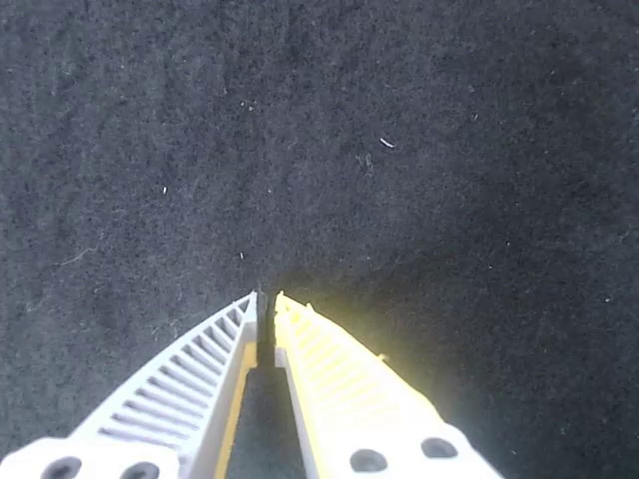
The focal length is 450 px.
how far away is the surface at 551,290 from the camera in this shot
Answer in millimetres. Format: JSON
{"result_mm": 130}
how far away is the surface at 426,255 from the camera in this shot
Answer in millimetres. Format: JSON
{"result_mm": 132}
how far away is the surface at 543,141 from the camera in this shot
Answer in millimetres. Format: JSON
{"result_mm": 133}
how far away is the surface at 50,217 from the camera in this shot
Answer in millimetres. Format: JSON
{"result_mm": 137}
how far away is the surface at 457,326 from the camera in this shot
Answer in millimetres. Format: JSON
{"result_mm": 130}
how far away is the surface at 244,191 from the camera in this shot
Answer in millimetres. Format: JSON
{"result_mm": 135}
